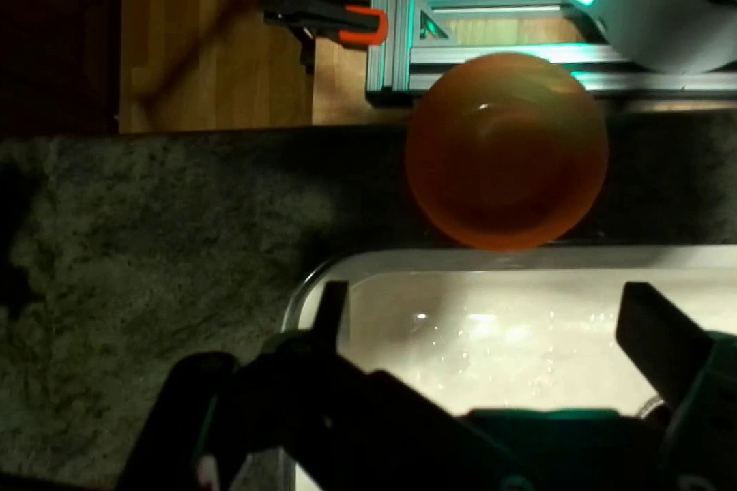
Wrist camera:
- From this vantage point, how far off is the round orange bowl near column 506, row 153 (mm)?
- Looks like 342 mm.
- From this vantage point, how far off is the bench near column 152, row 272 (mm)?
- Looks like 390 mm.
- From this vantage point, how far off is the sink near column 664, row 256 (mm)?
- Looks like 340 mm.
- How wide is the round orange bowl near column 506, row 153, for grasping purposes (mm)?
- Maybe 119 mm.
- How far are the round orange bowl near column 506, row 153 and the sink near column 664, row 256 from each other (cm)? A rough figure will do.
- I get 13 cm.
